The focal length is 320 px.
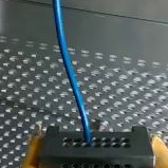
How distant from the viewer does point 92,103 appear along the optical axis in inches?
18.21

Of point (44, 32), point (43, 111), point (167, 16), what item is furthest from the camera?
point (43, 111)

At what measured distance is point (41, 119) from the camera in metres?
0.481

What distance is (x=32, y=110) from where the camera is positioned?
18.88 inches

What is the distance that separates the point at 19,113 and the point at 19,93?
0.032 m

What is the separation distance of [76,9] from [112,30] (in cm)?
5.5

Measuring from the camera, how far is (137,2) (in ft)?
1.372

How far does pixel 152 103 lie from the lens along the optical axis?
449 mm

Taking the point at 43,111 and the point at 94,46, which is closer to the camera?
the point at 94,46

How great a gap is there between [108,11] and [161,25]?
0.072m

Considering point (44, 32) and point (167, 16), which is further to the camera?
point (44, 32)

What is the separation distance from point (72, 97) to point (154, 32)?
0.484 ft

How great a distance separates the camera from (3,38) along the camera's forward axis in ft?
1.502

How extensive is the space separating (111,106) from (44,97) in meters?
0.099

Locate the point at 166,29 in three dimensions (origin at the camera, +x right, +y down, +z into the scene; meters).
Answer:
(0.108, -0.072, 0.421)

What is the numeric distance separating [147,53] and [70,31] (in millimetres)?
109

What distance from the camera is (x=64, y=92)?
18.34 inches

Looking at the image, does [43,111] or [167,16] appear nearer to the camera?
[167,16]

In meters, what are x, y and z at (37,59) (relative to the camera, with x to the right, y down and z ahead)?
(-0.066, -0.034, 0.458)

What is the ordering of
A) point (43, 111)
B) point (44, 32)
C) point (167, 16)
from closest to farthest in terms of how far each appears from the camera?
point (167, 16) < point (44, 32) < point (43, 111)

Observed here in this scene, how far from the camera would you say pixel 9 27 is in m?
0.452

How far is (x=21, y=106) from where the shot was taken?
1.574ft

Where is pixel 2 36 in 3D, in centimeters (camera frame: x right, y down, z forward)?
(-11.4, -6.7, 45.7)
